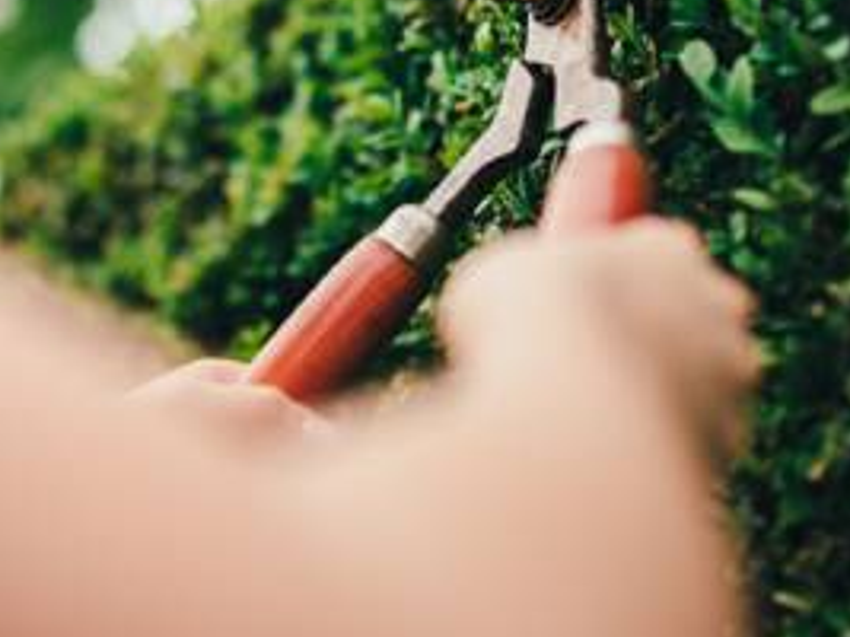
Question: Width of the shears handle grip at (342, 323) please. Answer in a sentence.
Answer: Width-wise, the shears handle grip at (342, 323) comes in at 3.6 cm.

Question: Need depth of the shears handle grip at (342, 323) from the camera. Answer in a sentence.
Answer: The shears handle grip at (342, 323) is at a depth of 98.7 cm.

